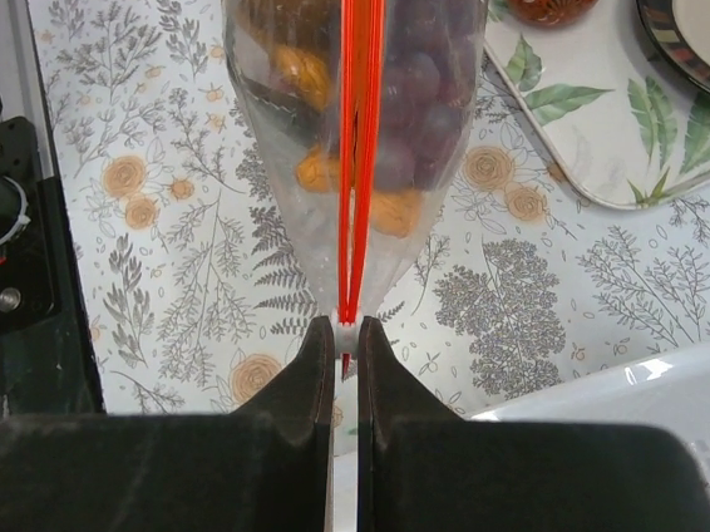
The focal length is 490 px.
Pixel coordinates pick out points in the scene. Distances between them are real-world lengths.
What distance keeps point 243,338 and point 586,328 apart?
0.799 feet

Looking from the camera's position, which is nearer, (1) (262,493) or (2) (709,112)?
(1) (262,493)

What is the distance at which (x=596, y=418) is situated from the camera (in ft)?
0.812

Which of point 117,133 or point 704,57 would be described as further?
point 117,133

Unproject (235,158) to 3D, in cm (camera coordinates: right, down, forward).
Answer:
(-10.0, -9.0, 41.3)

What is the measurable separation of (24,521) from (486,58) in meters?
0.445

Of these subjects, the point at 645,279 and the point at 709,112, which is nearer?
the point at 645,279

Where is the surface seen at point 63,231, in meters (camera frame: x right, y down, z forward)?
(-0.248, -0.029, 0.415)

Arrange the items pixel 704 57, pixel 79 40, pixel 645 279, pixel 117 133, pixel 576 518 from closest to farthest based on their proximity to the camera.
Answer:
pixel 576 518, pixel 645 279, pixel 704 57, pixel 117 133, pixel 79 40

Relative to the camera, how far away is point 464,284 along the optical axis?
0.358 m

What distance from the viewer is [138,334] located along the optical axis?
0.374 metres

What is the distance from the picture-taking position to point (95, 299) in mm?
387

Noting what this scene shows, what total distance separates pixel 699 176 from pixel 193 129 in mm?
401

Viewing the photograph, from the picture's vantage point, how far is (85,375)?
37.4 cm

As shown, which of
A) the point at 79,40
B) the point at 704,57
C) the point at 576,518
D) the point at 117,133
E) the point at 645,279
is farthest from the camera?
the point at 79,40

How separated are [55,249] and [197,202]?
127 millimetres

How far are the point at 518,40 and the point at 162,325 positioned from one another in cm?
36.9

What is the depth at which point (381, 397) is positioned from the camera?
3.38 inches

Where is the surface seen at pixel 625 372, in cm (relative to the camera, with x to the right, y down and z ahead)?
(12.7, 5.0, 22.9)

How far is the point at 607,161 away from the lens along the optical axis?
1.213 ft

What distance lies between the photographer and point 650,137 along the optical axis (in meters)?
0.371

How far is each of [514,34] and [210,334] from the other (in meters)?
0.348

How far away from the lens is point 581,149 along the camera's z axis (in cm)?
37.5
